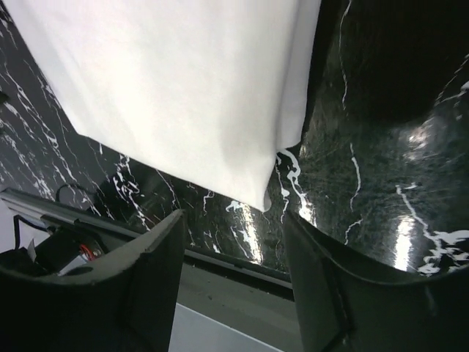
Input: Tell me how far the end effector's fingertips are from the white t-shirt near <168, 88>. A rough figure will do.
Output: About 95 mm.
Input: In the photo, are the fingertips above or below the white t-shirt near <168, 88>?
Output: Below.
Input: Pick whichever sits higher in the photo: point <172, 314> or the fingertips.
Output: The fingertips.
